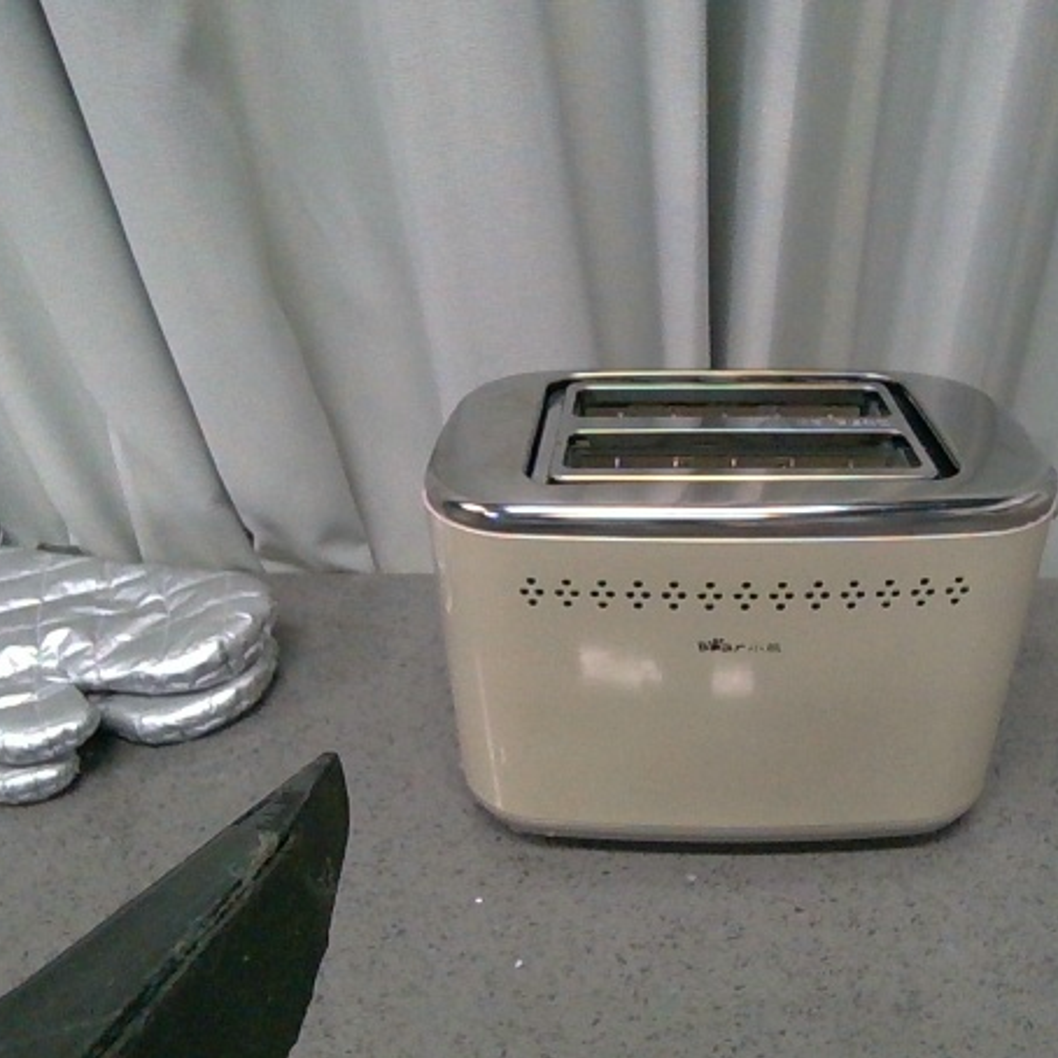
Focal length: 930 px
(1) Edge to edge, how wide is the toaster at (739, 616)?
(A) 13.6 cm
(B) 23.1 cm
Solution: B
